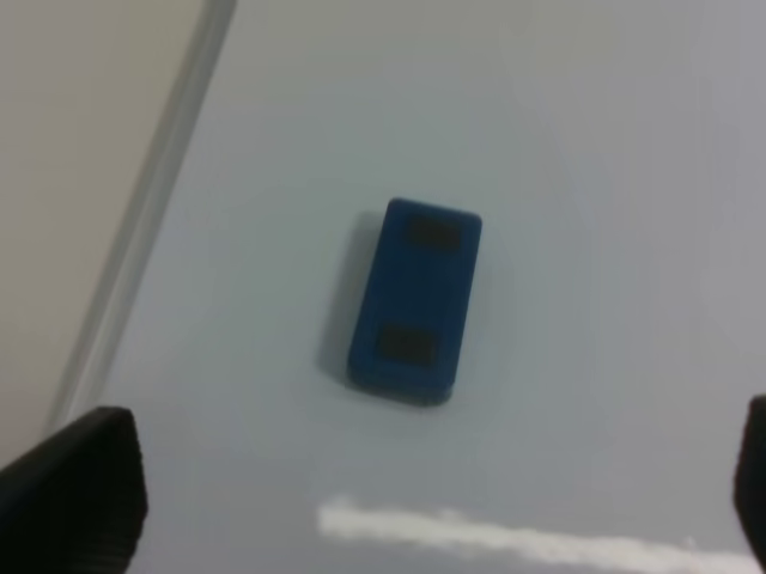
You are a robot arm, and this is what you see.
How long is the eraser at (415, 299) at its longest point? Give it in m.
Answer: 0.110
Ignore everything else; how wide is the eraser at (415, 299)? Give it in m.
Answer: 0.055
